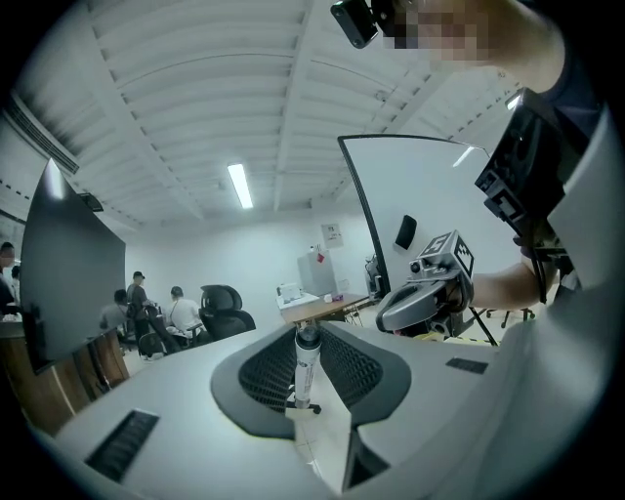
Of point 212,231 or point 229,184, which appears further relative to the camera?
point 212,231

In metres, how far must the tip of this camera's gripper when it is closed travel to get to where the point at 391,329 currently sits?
0.11

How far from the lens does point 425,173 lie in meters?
0.50

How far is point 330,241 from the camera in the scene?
352.2cm

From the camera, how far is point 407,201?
48.1cm

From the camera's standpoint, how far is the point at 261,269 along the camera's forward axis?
122.18 inches

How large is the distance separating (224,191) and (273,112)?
1.79 metres

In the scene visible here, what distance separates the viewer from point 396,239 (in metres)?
0.43

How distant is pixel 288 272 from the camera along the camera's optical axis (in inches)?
127.84

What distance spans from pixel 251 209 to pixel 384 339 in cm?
366.5

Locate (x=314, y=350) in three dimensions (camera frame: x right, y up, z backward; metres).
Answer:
(0.004, -0.077, -0.095)

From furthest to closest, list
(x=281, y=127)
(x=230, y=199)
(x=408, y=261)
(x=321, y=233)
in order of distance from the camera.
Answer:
1. (x=321, y=233)
2. (x=230, y=199)
3. (x=281, y=127)
4. (x=408, y=261)

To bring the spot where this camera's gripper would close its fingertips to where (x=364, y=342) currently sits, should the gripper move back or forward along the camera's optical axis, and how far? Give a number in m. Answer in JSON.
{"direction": "back", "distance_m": 0.043}

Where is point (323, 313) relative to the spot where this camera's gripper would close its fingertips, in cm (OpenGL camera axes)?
(14.3, -66.7, -134.7)

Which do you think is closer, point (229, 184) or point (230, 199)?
point (229, 184)

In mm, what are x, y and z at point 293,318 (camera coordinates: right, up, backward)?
(-165, -764, -1431)

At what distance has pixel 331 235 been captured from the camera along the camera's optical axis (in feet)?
11.66

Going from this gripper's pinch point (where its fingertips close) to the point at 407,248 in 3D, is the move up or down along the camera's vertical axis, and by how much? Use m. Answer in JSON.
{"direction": "up", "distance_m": 0.043}

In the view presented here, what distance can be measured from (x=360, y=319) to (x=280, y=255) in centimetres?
216.2

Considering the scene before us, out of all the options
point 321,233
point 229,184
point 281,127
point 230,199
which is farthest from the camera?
point 321,233

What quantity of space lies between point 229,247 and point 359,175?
3.18 m

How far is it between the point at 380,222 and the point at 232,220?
132.92 inches

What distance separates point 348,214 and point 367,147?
3340 mm

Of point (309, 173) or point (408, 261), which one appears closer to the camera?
point (408, 261)

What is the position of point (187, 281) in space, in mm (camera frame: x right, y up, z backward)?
(-2602, -776, -2562)

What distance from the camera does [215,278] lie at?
277.2 centimetres

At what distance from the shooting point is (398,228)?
46.4cm
